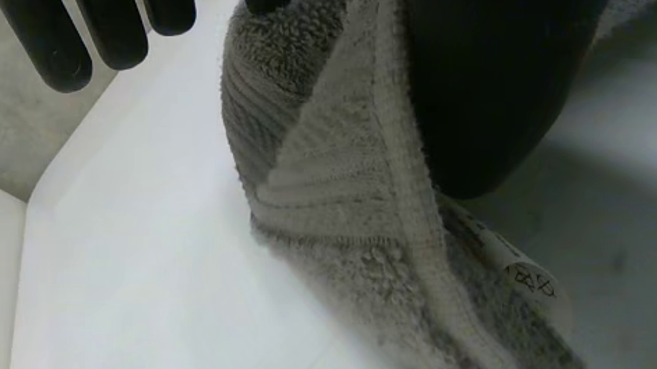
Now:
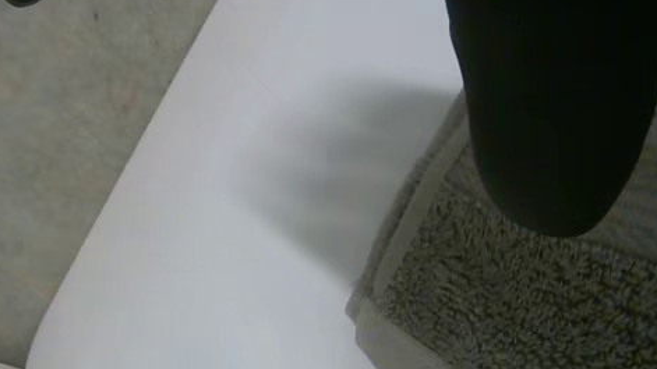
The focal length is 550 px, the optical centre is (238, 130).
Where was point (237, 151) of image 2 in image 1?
[216, 37]
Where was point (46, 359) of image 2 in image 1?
[46, 192]
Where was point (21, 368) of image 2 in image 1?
[25, 201]
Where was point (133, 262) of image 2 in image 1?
[124, 119]
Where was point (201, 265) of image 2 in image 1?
[171, 115]
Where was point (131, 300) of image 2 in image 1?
[118, 144]
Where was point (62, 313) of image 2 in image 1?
[64, 160]
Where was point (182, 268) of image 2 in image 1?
[158, 118]
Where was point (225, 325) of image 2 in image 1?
[177, 150]
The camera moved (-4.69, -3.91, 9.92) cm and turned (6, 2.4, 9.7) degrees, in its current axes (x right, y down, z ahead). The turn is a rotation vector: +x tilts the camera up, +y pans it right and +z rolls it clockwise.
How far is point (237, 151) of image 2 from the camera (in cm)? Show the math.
In image 1: (216, 37)
Lens distortion: small
Corrected for the turn = (216, 37) rotated by (-6, -2.4, -9.7) degrees = (183, 102)
Disparity in x = 183 - 237 = -54 px
Pixels from centre = 183 - 238 = -55 px
Depth = (focal length × move right - pixels from centre × move ahead) / disparity = (550 × (-4.69) - (-55) × 9.92) / (-54) = (-2579.5 - (-545.6)) / (-54) = -2033.9 / (-54) = 37.7 cm
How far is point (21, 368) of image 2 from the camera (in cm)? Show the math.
In image 1: (25, 201)
Lens distortion: small
Corrected for the turn = (25, 201) rotated by (-6, -2.4, -9.7) degrees = (14, 301)
Disparity in y = 301 - 368 = -67 px
Pixels from centre = 301 - 130 = 171 px
Depth = (focal length × move down - pixels from centre × move ahead) / disparity = (550 × (-3.91) - 171 × 9.92) / (-67) = (-2150.5 - 1696.32) / (-67) = -3846.82 / (-67) = 57.4 cm
